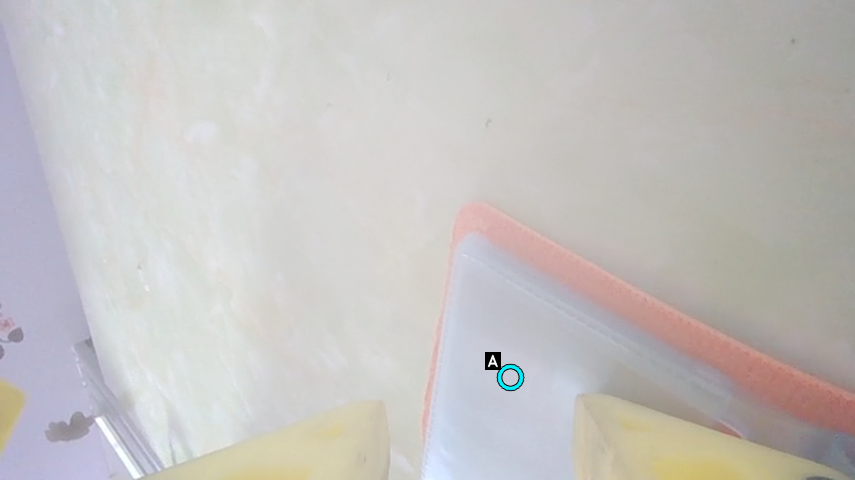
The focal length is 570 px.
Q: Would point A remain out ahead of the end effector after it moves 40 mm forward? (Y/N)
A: N
